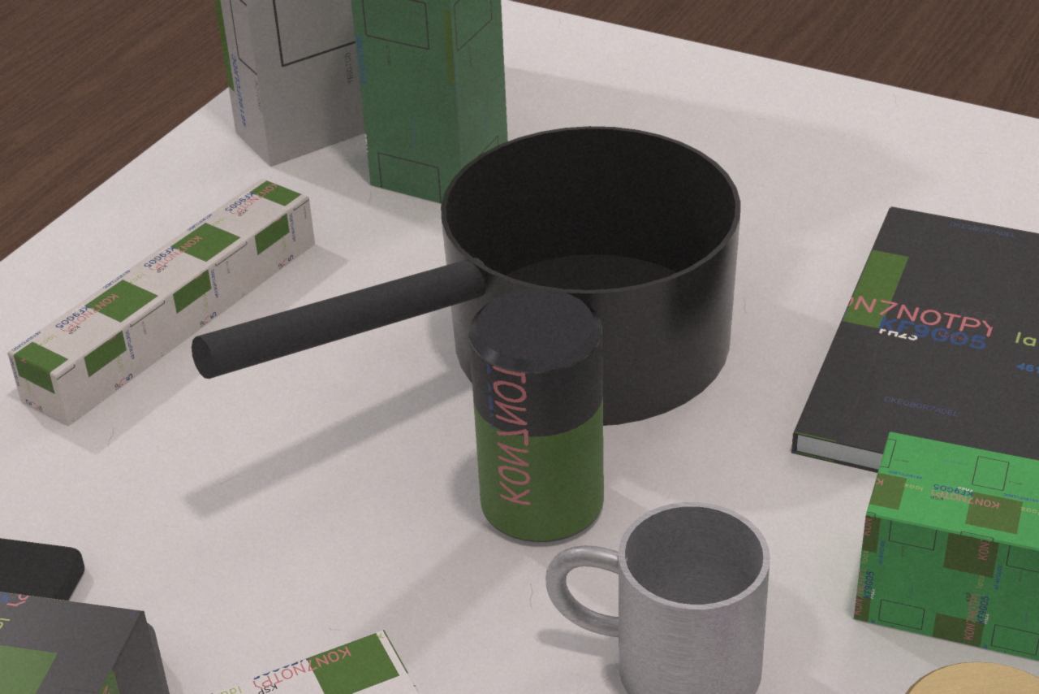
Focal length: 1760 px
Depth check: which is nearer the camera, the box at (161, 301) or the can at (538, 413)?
can

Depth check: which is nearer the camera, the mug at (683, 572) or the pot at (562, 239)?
mug

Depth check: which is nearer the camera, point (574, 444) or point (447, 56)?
point (574, 444)

